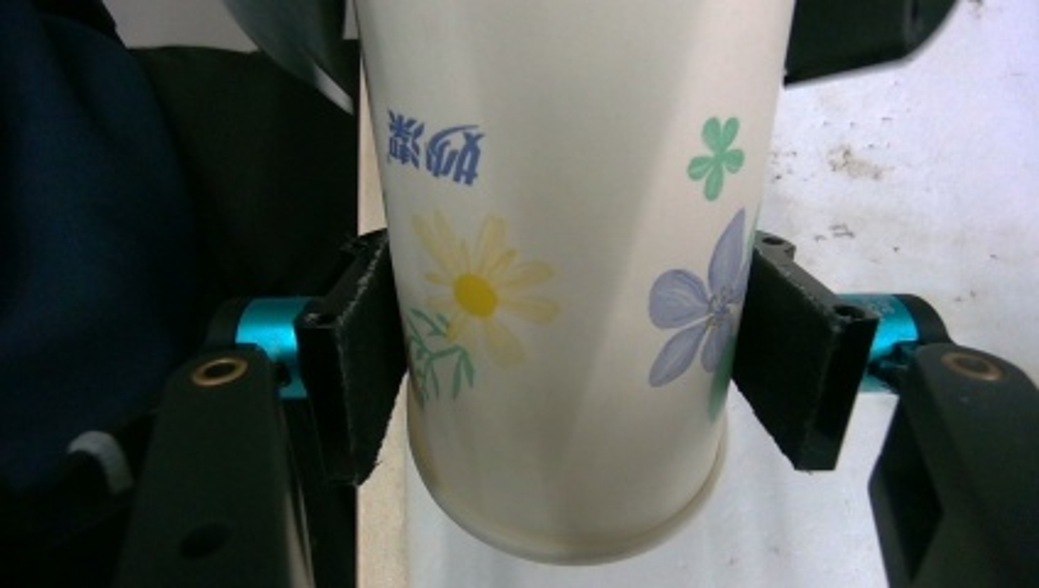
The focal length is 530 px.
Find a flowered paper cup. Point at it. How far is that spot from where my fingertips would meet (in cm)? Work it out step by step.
Where the fingertips would meet: at (561, 324), depth ~ 11.2 cm
Flowered paper cup: at (564, 273), depth ~ 7.0 cm
Ahead = object depth - fingertip depth = 7.0 - 11.2 = -4.2 cm
Right of the fingertips ~ -0.3 cm
Down from the fingertips ~ -0.9 cm
Distance = sqrt(ahead**2 + right**2 + down**2) = sqrt((-4.2)**2 + (-0.3)**2 + (-0.9)**2) = 4.3 cm
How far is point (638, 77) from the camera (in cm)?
6.0
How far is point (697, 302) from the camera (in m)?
0.077
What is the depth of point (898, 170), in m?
0.209
